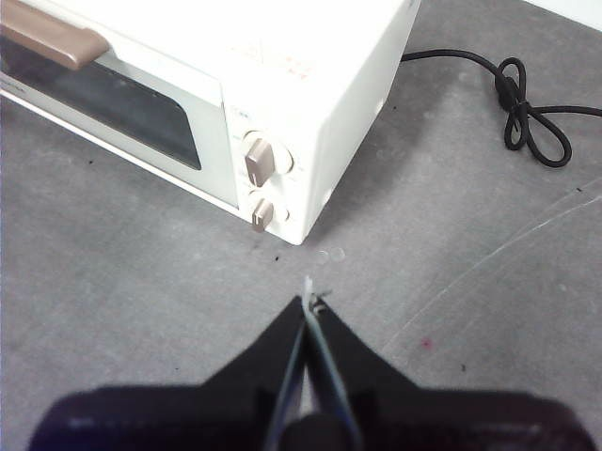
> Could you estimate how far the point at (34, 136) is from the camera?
I'd say 44.5 cm.
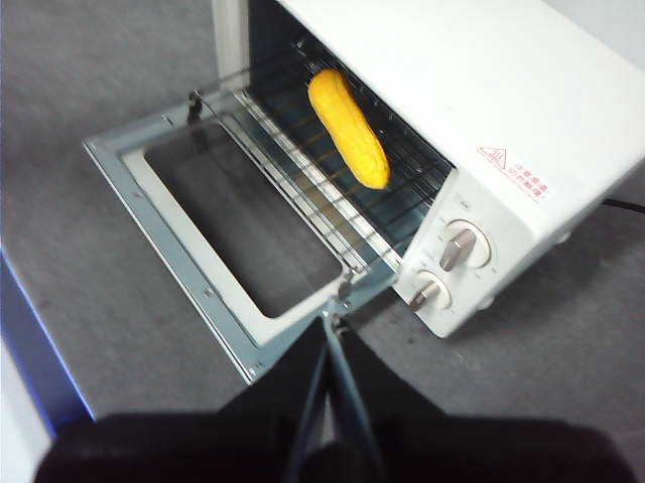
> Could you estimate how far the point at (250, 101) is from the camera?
I'd say 48.9 cm.
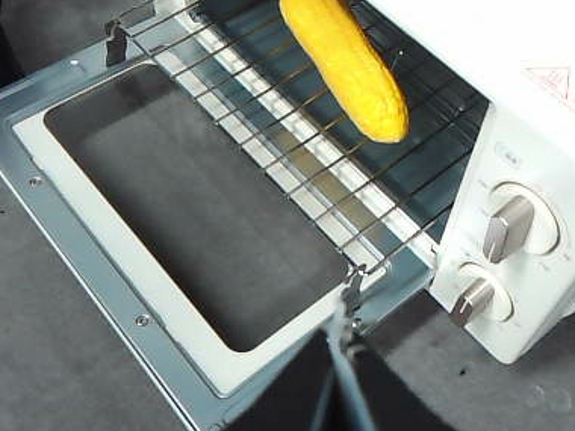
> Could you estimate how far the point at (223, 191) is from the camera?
I'd say 49.0 cm.
